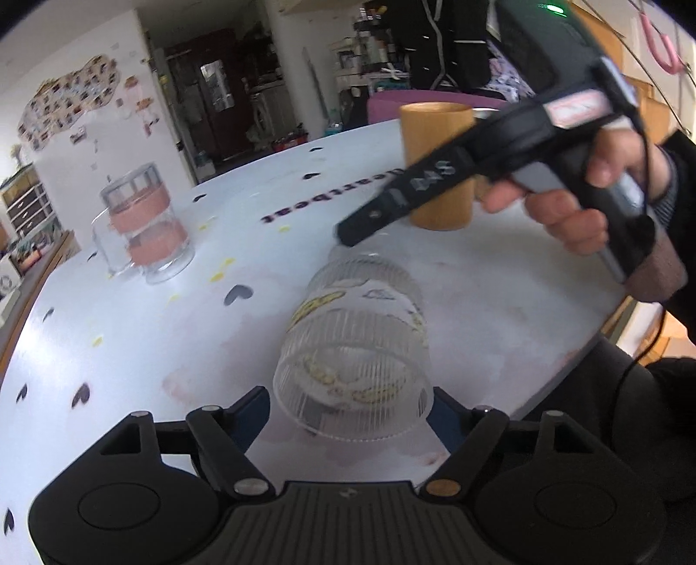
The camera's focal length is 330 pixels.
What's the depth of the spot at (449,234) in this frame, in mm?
286 millimetres

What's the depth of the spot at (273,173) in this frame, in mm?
512 millimetres

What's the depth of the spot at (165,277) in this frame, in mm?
320 millimetres

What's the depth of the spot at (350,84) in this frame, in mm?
1567 millimetres

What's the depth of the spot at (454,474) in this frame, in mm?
64 millimetres

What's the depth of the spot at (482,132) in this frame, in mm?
94 millimetres

